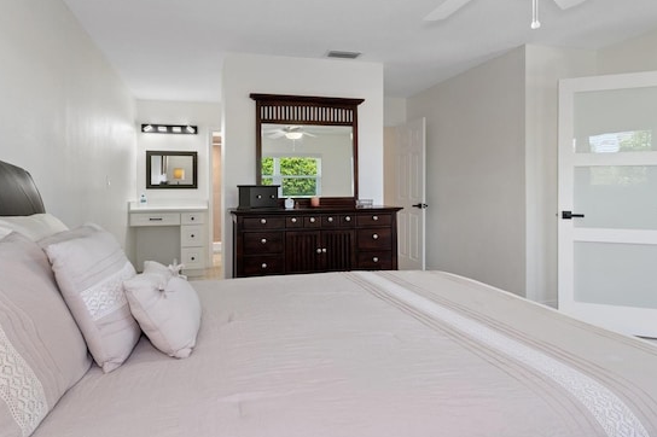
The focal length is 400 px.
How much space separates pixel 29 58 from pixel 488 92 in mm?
3934

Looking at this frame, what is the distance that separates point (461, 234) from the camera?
15.6 feet

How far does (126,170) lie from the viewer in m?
4.90

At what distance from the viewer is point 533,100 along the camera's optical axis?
373 centimetres

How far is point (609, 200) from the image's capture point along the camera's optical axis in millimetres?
3357

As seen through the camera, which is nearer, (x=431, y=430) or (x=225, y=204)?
(x=431, y=430)

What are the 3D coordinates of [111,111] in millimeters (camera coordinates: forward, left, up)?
(4108, 2261, 1116)

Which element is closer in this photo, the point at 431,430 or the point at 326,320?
the point at 431,430

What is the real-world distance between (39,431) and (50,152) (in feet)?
7.46

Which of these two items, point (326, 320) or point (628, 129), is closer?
point (326, 320)

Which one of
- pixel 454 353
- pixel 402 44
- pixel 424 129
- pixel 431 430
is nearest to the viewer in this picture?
pixel 431 430

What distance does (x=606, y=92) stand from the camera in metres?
3.32

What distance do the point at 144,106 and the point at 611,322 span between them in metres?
5.95

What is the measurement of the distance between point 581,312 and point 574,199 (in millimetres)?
934

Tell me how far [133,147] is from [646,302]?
5.79m

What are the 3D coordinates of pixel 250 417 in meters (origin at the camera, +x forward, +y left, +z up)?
(0.75, 0.15, -0.37)

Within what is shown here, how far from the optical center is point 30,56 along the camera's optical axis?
7.09ft

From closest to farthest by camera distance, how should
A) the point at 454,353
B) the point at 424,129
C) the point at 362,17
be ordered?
the point at 454,353
the point at 362,17
the point at 424,129

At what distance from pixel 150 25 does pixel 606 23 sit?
365cm

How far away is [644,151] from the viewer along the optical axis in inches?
126

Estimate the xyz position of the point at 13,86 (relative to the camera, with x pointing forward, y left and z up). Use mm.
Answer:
(1959, 1581, 665)

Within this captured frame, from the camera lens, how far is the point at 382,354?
1046 mm

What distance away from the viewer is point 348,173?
4.09m
